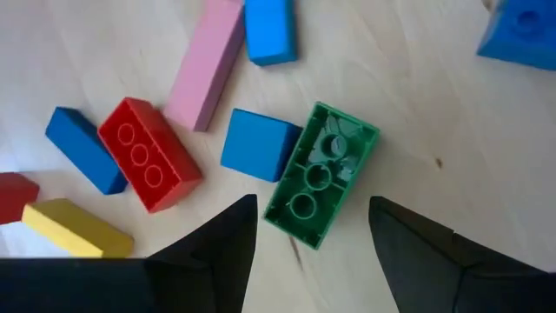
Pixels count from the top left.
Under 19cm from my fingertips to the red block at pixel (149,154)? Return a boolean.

true

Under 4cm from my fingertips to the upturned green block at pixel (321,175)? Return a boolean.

true

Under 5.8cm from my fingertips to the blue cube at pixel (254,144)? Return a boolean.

true

